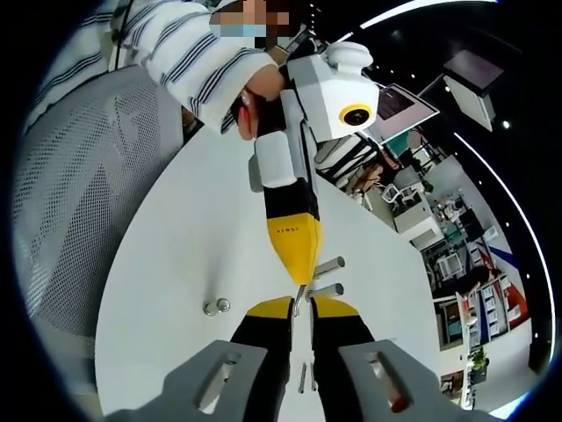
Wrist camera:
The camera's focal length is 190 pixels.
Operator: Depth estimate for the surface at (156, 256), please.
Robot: 0.178 m or so.
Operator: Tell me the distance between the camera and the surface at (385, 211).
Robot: 3.230 m, roughly.
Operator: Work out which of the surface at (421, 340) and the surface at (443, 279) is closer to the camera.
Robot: The surface at (421, 340) is closest.
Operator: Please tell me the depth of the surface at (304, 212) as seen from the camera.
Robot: Around 0.103 m.
